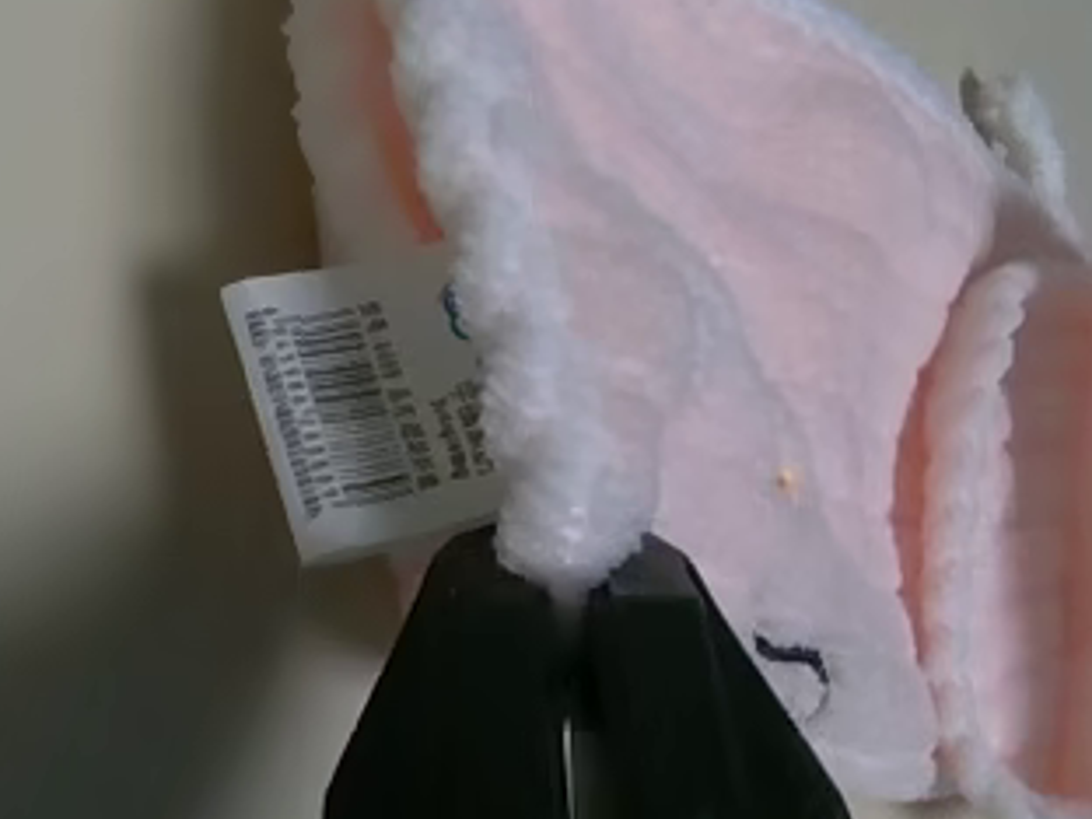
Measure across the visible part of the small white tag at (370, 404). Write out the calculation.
True size: about 2.4 cm
Edge pixels: (330, 272), (411, 540)
Size in pixels = sqrt((411 - 330)^2 + (540 - 272)^2) = 280 px
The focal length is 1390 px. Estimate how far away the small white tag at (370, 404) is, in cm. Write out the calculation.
Depth = focal length * true size / size in pixels = 1390 * 2.4 / 280 = 11.9 cm
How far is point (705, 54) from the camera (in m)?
0.160
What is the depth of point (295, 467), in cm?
11.7
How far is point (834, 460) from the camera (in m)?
0.186
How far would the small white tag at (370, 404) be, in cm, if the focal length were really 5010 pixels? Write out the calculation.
Depth = focal length * true size / size in pixels = 5010 * 2.4 / 280 = 42.9 cm
